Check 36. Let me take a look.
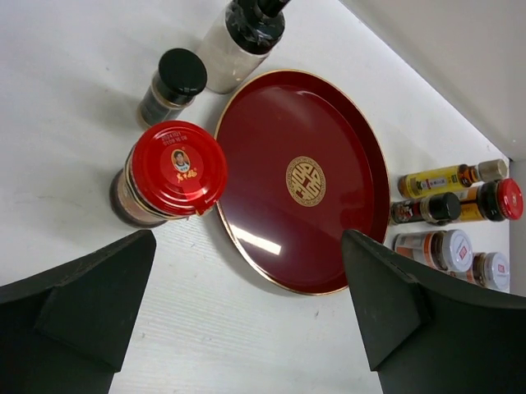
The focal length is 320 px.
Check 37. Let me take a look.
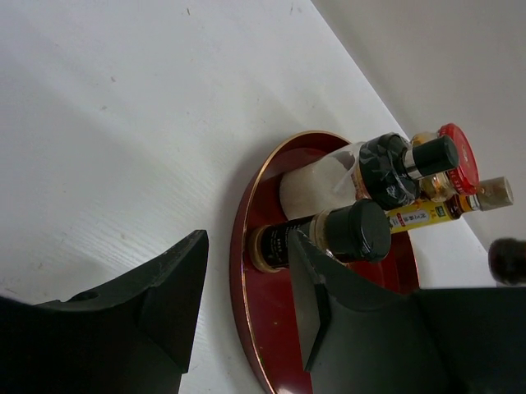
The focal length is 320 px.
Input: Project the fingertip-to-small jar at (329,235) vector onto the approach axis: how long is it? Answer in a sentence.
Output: Only counting the approach direction, the small jar at (329,235) is forward of the fingertip plane by 3.1 cm.
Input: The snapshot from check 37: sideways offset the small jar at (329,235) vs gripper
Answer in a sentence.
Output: I need to move sideways to line up with the small jar at (329,235), and the move is 5.1 cm right.
